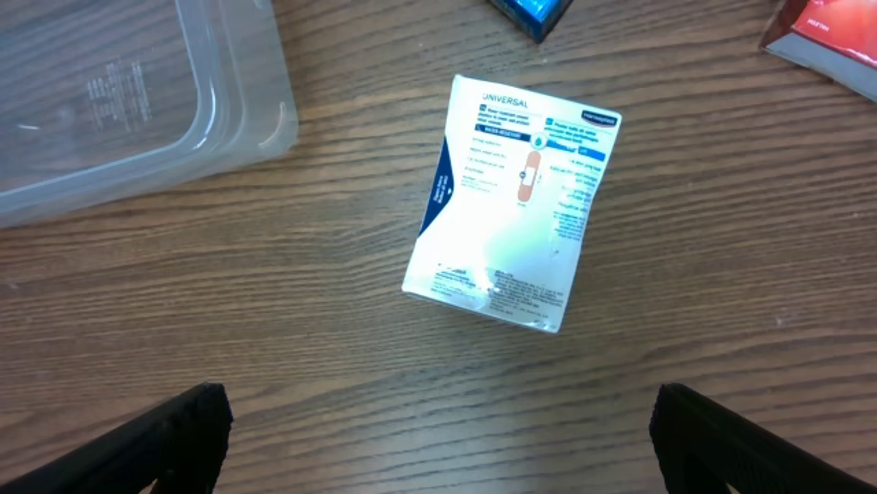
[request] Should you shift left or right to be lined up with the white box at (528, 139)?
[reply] right
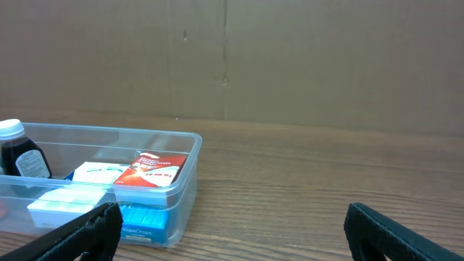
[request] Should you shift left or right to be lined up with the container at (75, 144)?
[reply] left
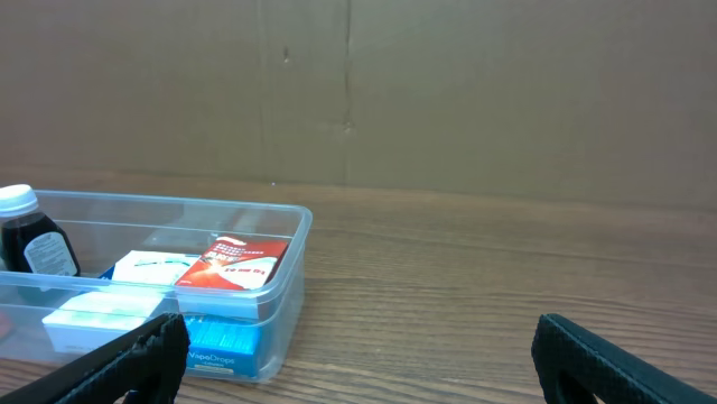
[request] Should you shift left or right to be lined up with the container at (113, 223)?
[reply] left
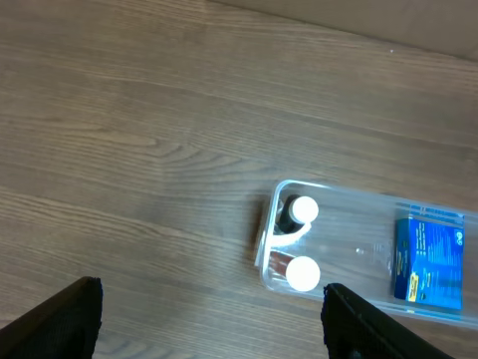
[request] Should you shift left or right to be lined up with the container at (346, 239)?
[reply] right
